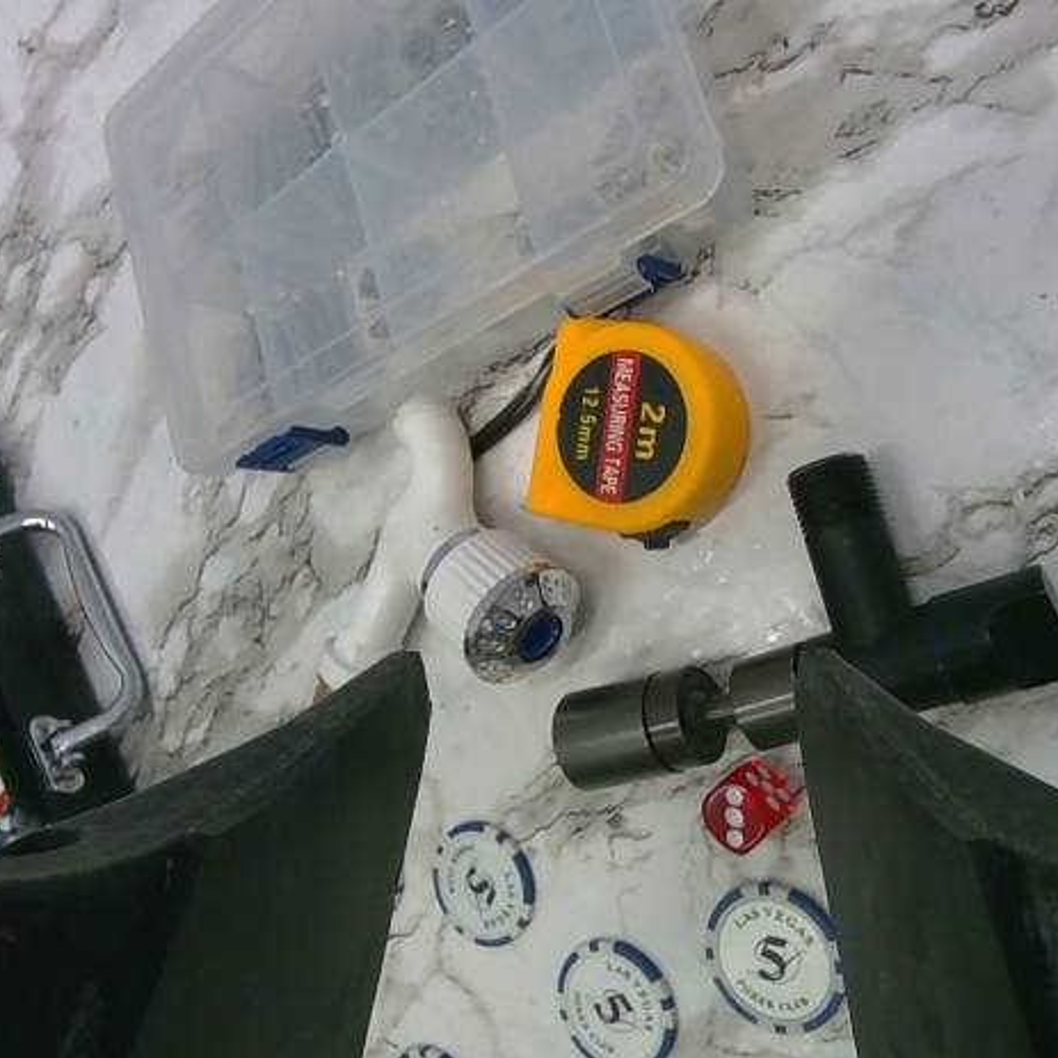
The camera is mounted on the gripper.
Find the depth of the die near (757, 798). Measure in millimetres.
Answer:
227
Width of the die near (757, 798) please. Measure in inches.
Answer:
0.7
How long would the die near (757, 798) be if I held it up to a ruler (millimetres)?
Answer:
25
